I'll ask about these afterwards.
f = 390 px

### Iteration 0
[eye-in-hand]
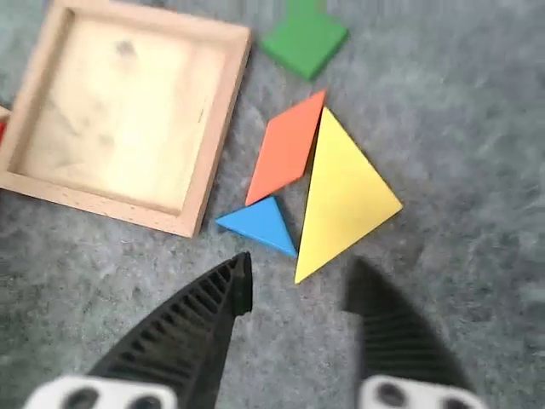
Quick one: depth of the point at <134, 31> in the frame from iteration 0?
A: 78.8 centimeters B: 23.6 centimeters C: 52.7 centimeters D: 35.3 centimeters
B
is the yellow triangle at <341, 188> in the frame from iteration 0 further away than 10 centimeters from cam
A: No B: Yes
B

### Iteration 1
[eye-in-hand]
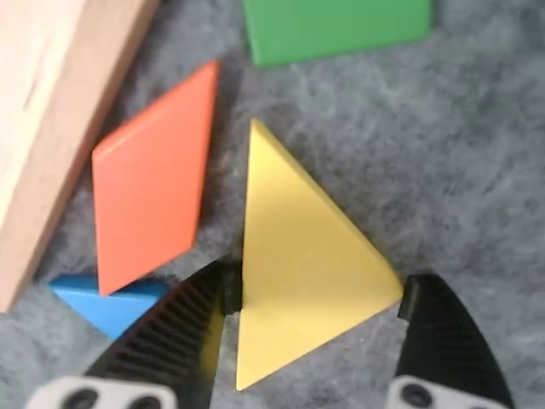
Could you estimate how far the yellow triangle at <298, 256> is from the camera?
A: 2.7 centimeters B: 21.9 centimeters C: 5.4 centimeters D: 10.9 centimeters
D

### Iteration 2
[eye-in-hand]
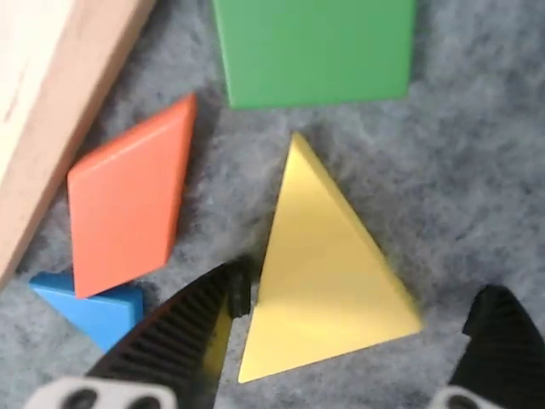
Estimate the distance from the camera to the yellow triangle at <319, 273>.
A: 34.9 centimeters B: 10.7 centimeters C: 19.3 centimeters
B
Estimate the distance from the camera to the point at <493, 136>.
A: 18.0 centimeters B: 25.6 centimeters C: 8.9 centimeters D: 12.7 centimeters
C
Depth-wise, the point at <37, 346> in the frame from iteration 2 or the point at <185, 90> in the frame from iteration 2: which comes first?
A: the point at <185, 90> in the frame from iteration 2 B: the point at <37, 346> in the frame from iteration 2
A
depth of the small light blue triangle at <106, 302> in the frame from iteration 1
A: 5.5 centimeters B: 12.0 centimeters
B

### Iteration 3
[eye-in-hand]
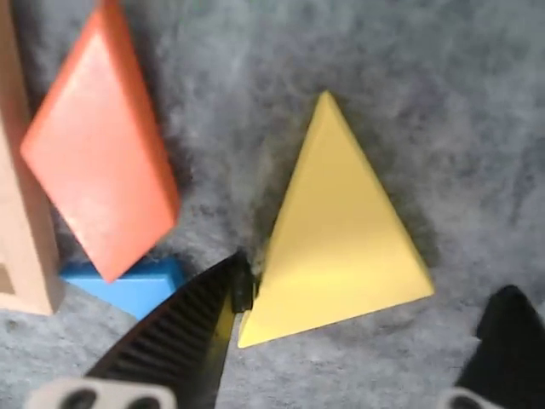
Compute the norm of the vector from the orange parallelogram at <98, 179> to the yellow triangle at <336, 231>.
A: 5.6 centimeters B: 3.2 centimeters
A
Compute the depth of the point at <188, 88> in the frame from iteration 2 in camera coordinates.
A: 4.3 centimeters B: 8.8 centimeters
B
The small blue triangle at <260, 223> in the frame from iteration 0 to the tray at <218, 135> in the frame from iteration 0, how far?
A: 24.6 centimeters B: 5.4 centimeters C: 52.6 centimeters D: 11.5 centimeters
B
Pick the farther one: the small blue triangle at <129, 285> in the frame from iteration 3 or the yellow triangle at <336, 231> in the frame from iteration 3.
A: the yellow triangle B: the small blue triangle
B
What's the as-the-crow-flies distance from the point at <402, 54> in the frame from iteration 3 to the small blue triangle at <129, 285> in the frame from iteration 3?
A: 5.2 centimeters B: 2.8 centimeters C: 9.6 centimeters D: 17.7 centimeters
C
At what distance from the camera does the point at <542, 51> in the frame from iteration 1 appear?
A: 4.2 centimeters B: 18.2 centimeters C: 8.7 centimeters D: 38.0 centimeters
C
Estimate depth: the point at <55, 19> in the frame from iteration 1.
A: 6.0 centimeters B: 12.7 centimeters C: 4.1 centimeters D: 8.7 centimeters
D
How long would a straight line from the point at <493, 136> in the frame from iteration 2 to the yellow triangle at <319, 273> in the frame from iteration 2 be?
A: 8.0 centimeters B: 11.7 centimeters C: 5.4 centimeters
C
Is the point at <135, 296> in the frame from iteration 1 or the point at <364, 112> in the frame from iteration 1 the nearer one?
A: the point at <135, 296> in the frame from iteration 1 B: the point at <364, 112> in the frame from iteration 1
B
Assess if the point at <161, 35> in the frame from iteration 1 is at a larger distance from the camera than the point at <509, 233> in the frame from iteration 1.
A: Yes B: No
B
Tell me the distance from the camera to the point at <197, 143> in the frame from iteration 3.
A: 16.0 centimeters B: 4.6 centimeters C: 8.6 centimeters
C
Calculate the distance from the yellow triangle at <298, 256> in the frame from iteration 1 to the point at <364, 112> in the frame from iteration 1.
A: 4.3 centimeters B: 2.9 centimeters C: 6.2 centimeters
A
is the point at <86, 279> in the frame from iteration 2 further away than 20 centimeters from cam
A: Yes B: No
B
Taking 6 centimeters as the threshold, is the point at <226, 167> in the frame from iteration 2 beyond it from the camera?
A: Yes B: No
A
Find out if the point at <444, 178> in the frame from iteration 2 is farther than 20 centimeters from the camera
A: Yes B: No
B
